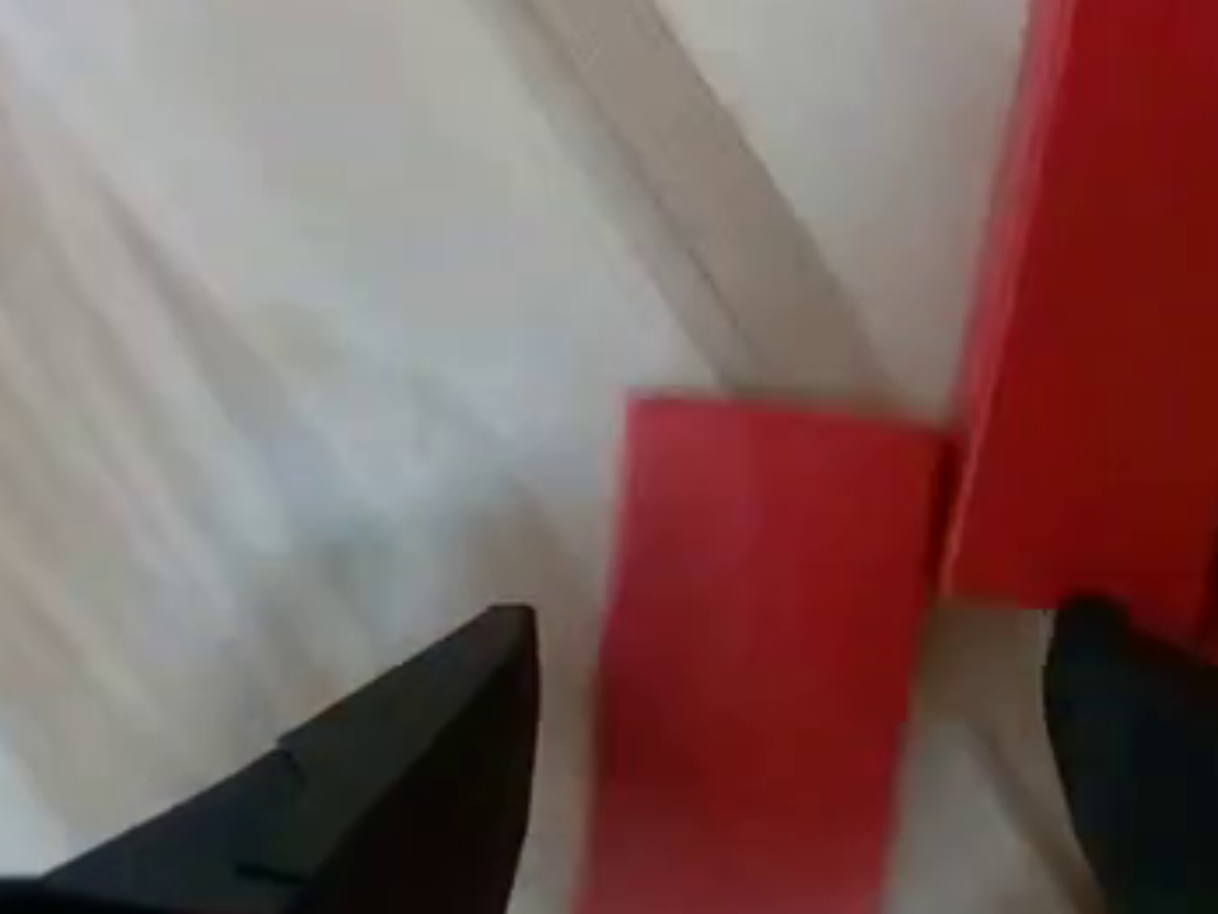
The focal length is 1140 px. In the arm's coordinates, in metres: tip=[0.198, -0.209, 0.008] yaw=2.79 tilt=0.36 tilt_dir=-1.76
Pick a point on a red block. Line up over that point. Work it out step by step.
Red block: pixel (747, 698)
Spot straight below the gripper: (797, 663)
Offset right in the image ≈ -0.005 m
Offset up in the image ≈ -0.001 m
Image right, in the arm's axes = (cos(yaw), sin(yaw)) = (cos(2.79), sin(2.79)) = (-0.939, 0.344)
Image up, in the arm's axes = (-sin(yaw), cos(yaw)) = (-0.344, -0.939)
Move = offset right * image right + offset up * image up = -0.005 * (-0.939, 0.344) + (-0.001) * (-0.344, -0.939) = (0.005, -0.001) m
Goal = tip + move = (0.198, -0.209) + (0.005, -0.001) = (0.203, -0.210) m
Length of the move = sqrt(0.005^2 + (-0.001)^2) = 0.005 m
Lined up to begin with (within 0.02 m)? 0.005 < 0.02, so yes
